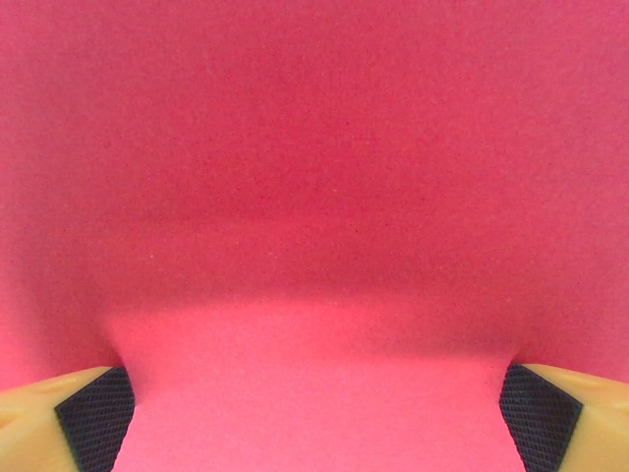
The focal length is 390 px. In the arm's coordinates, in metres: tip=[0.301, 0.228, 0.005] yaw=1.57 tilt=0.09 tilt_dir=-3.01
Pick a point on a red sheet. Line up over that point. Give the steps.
Red sheet: at (313, 213)
Spot straight below the gripper: (316, 383)
Offset right in the image: about 0.000 m
Offset up in the image: about 0.044 m
Image right, in the arm's axes = (cos(yaw), sin(yaw)) = (cos(1.57), sin(1.57)) = (0.001, 1.000)
Image up, in the arm's axes = (-sin(yaw), cos(yaw)) = (-1.000, 0.001)
Move = offset right * image right + offset up * image up = 0.000 * (0.001, 1.000) + 0.044 * (-1.000, 0.001) = (-0.044, 0.000) m
Target = tip + move = (0.301, 0.228) + (-0.044, 0.000) = (0.257, 0.228) m
Length of the move = sqrt((-0.044)^2 + 0.000^2) = 0.044 m
Already lined up (within 0.02 m)? 0.044 >= 0.02, so no
